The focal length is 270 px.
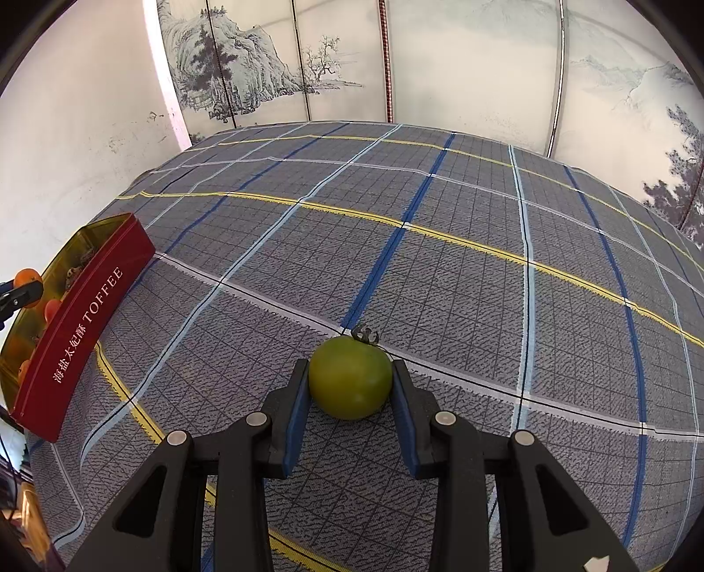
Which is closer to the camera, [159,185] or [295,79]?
[159,185]

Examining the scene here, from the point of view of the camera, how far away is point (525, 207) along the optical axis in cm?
22.2

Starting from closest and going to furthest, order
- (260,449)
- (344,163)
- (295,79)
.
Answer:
(260,449) < (344,163) < (295,79)

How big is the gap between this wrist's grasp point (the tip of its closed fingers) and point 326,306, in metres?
0.05

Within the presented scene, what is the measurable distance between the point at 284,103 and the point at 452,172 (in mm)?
1099

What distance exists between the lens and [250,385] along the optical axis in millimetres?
131

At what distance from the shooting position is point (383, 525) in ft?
0.27

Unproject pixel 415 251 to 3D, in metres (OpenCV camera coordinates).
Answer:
(0.046, -0.033, 0.186)

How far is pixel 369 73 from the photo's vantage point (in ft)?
2.06

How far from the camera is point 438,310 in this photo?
0.500 ft

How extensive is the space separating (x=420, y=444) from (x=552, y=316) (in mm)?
135

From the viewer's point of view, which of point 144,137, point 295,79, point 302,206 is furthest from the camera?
point 144,137

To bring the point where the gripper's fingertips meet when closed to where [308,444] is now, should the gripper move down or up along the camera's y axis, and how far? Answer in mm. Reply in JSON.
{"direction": "down", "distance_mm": 30}

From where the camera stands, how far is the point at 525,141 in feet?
1.79

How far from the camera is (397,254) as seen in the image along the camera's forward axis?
185 mm

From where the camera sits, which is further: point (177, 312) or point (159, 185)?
point (159, 185)

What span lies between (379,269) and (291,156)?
272mm

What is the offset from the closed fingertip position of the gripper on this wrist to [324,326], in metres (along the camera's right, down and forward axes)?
(-0.015, -0.021, 0.023)

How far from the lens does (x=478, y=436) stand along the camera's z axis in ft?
0.21

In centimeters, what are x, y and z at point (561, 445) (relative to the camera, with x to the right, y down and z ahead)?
(10.6, 7.4, 8.9)

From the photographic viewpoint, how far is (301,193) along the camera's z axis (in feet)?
0.86

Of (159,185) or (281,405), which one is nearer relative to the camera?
(281,405)

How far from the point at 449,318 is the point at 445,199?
13.9 centimetres

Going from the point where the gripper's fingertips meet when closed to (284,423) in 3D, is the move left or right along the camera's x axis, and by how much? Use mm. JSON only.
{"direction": "left", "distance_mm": 21}

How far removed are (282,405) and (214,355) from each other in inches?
3.26

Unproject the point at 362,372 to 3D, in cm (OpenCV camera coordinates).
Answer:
(0.5, 2.8, 10.0)
